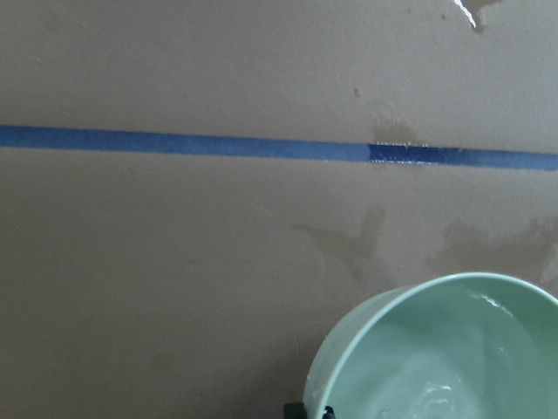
Input: In this picture, how far from the camera is the spot at pixel (93, 298)?
Output: 18.3 cm
Input: Depth estimate for the spot at pixel (395, 241), please.
Output: 21.5 cm
Input: how far away is the spot at pixel (278, 260) from the camera in this shot
Output: 20.2 cm
Input: Straight-line distance, the spot at pixel (173, 297) to the spot at pixel (395, 241)?
Output: 11.6 cm
Input: Give me the depth of the spot at pixel (411, 252).
Output: 21.7 cm
Input: So how far away from us is the spot at pixel (194, 170) in this picture?
Output: 19.5 cm
